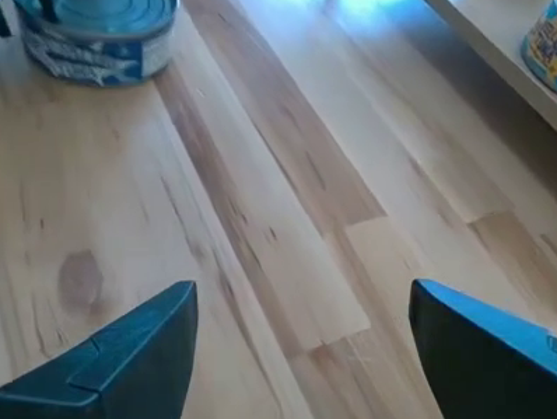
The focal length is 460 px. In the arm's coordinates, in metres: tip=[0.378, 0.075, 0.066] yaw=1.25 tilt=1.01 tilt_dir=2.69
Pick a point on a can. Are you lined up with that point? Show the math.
Can: at (105, 46)
Where the gripper would land if lowered straight down: (254, 394)
Gap right in the picture ≈ -0.085 m
Gap up in the picture ≈ 0.159 m
Picture right, in the arm's axes = (cos(yaw), sin(yaw)) = (cos(1.25), sin(1.25)) = (0.315, 0.949)
Picture up, in the arm's axes = (-sin(yaw), cos(yaw)) = (-0.949, 0.315)
Move = gap right × picture right + gap up × picture up = -0.085 × (0.315, 0.949) + 0.159 × (-0.949, 0.315) = (-0.178, -0.031) m
New position = tip + move = (0.378, 0.075) + (-0.178, -0.031) = (0.200, 0.044) m
Length of the move = √((-0.178)² + (-0.031)²) = 0.181 m
Lined up (within 0.02 m)? 0.181 ≥ 0.02, so no
